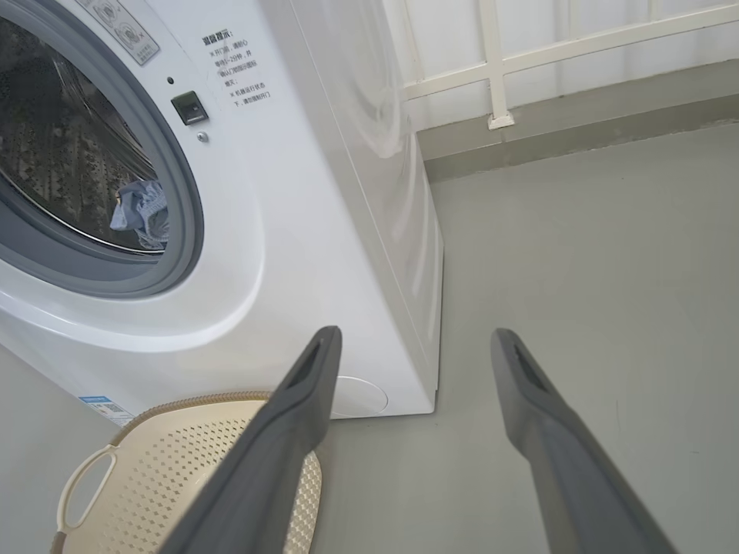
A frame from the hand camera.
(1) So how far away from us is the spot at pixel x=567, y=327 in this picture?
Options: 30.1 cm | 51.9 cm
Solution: 51.9 cm
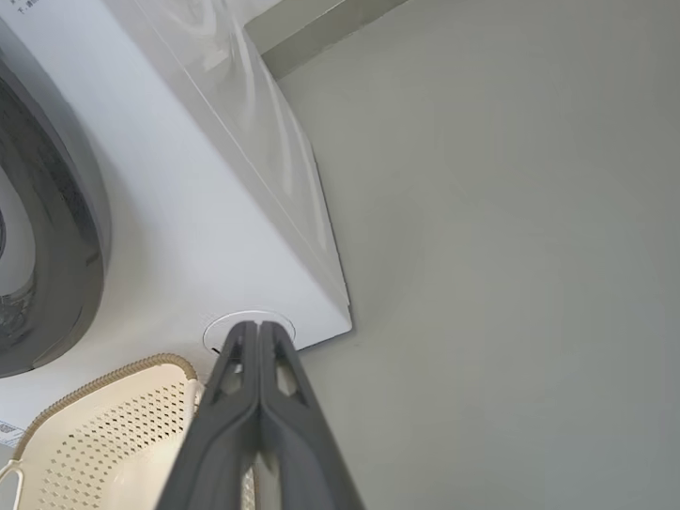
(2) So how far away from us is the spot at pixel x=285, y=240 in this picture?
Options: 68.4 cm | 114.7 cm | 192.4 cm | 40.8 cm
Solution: 40.8 cm
